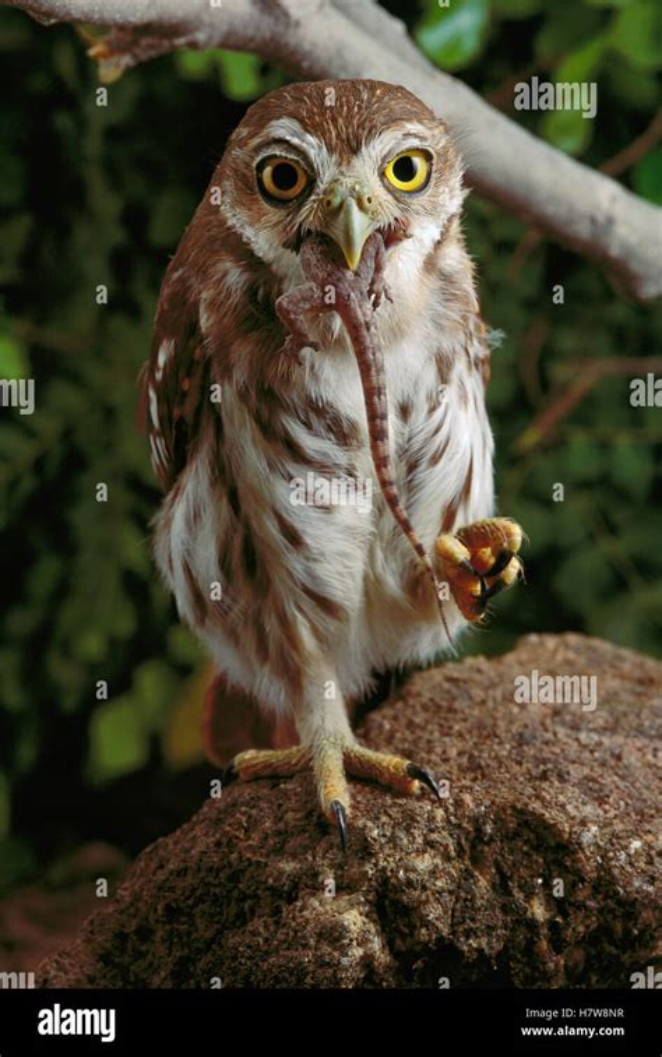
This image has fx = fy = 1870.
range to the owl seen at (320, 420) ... 377 mm
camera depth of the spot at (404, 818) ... 374 mm
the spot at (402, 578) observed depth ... 396 mm
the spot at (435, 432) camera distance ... 392 mm
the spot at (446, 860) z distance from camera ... 369 mm
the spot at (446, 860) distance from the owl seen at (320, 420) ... 91 mm
